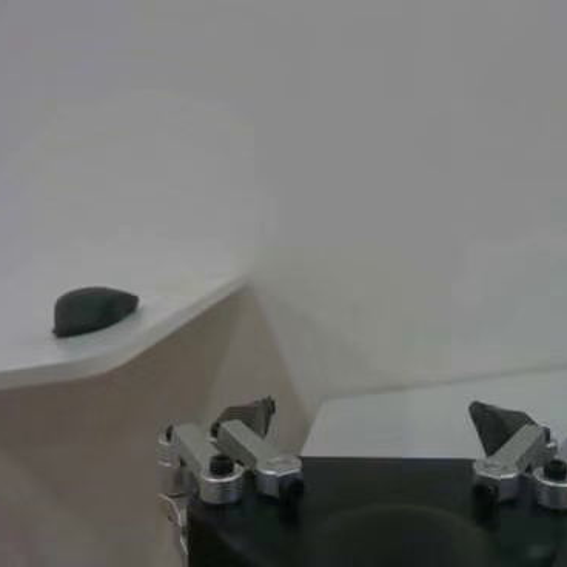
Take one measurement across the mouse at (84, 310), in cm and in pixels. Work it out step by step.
True size ~ 8.3 cm
Opposite edges: (55, 315), (137, 302)
Size in the image = sqrt((137 - 55)**2 + (315 - 302)**2) = 83 px
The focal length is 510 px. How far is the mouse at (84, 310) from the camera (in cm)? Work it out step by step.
Depth = focal length * true size / size in the image = 510 * 8.3 / 83 = 51.0 cm
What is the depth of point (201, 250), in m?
0.711
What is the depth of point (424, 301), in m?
0.704
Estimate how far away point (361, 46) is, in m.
0.631
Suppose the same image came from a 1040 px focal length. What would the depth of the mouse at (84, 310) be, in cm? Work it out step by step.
Depth = focal length * true size / size in the image = 1040 * 8.3 / 83 = 104.0 cm
